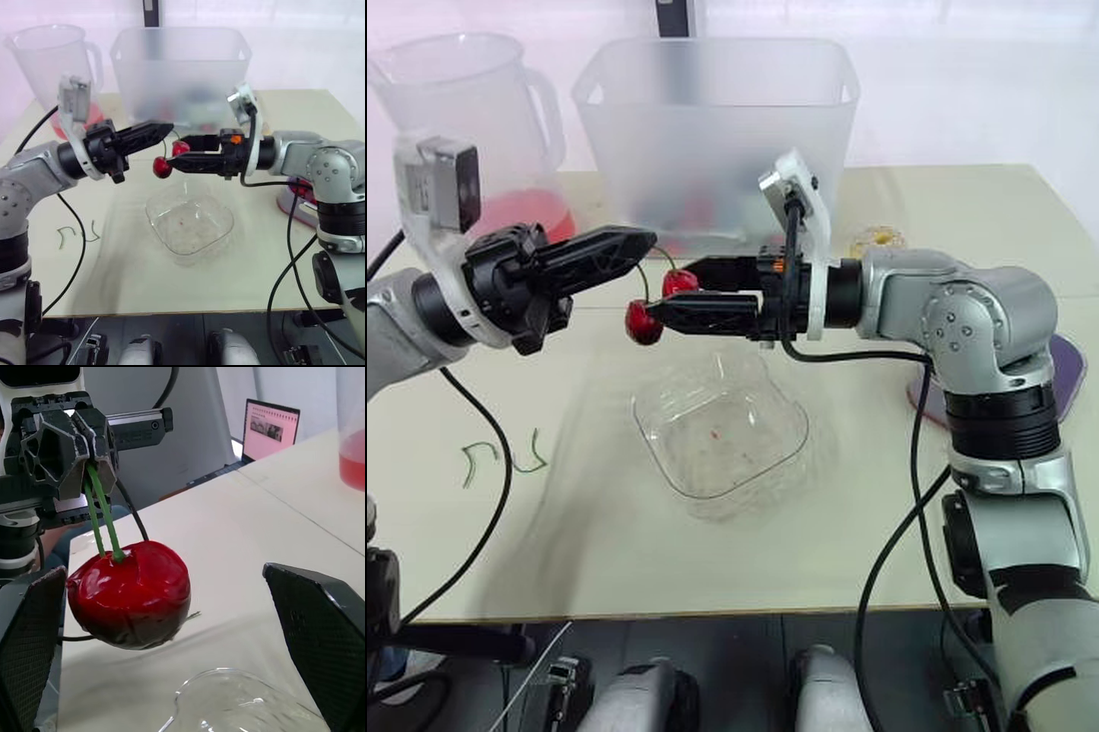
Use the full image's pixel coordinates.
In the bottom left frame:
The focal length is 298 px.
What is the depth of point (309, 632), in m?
0.076
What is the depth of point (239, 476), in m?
0.611
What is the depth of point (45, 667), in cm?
7.6
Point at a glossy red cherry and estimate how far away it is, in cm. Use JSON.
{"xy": [128, 593], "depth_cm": 8.2}
